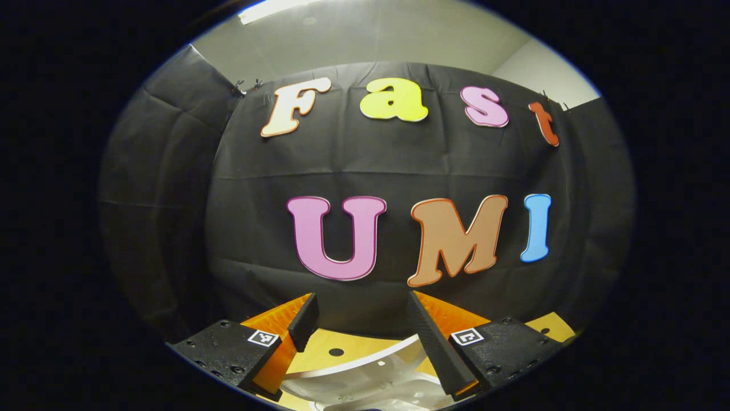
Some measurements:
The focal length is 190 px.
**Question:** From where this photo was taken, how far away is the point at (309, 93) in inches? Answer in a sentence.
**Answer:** I'd estimate 21.4 in.

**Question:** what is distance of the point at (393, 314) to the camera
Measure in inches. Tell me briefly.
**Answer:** Maybe 19.2 in.

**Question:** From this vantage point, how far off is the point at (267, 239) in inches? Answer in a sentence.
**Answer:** That's 20.9 in.

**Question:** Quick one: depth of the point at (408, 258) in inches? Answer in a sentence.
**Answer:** It's roughly 18.6 in from the lens.

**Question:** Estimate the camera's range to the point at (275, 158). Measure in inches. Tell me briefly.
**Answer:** Approximately 21.0 in.

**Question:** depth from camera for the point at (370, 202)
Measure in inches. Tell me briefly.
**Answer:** Estimated at 19.0 in.

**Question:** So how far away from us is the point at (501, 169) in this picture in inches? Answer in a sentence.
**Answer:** It's about 17.0 in away.

